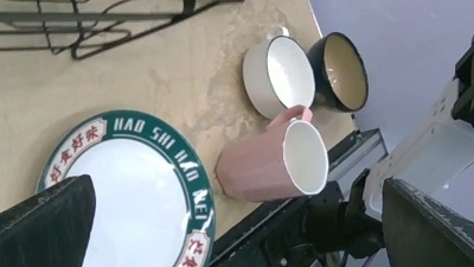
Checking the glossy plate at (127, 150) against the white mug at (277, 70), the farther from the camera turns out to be the white mug.
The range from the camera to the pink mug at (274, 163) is 53 centimetres.
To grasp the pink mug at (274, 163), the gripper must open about 8 centimetres.
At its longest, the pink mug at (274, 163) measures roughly 13 centimetres.
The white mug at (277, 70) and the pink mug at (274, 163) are 17 centimetres apart.
